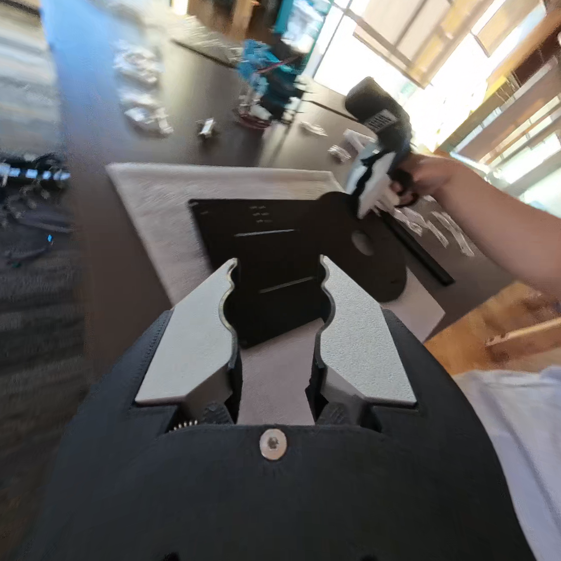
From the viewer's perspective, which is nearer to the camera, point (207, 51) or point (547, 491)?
point (547, 491)

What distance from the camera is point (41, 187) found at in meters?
1.234

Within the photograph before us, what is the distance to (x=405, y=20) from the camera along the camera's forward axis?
137.38 inches

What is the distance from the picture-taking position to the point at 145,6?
1.290ft

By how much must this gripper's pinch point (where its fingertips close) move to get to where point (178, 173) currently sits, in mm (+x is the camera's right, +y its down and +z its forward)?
(-100, -91, 79)

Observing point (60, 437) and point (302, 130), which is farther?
point (60, 437)

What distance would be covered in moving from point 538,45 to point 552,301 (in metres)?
4.570

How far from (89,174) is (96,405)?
0.665ft

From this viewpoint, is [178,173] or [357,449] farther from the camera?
[178,173]

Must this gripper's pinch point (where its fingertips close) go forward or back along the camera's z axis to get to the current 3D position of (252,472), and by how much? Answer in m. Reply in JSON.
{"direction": "back", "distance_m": 0.107}

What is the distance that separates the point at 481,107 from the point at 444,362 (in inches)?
232.18

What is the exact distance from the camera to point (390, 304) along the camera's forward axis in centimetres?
27.6

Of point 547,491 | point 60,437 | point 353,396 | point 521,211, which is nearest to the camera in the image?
point 353,396

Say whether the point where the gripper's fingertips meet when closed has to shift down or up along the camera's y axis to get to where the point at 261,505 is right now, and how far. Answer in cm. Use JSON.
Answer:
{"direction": "down", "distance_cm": 5.5}

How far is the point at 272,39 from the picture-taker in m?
0.322

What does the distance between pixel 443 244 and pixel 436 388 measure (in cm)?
50.3

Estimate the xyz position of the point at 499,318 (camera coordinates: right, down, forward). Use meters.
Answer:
(2.802, 0.488, 3.012)

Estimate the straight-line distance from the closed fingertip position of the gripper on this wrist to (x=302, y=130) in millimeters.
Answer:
414

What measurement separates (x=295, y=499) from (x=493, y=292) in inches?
23.06

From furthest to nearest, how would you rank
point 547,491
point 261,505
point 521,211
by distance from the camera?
point 521,211 → point 547,491 → point 261,505

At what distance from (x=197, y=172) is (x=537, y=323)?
16.972 feet

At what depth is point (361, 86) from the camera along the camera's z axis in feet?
0.997

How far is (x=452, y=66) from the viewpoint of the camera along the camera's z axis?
439.2 cm

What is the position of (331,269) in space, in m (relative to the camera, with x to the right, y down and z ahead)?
(0.025, -0.005, 0.117)

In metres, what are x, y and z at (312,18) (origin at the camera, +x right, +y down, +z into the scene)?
(0.041, -0.336, 0.302)

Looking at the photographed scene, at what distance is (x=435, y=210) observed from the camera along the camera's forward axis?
0.567 metres

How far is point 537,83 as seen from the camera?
4.675 meters
